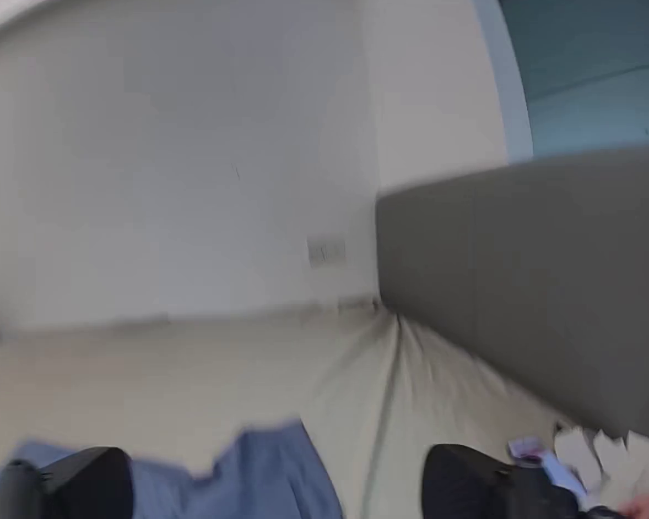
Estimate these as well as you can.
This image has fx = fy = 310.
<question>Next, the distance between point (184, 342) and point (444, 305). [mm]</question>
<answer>925 millimetres</answer>
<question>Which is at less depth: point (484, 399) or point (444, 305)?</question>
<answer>Point (484, 399)</answer>
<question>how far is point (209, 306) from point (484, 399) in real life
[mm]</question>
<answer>1198 millimetres</answer>
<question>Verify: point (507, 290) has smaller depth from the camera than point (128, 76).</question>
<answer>Yes</answer>
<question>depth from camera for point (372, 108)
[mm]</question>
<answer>1443 millimetres</answer>
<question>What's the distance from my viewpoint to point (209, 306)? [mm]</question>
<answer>1379 millimetres</answer>
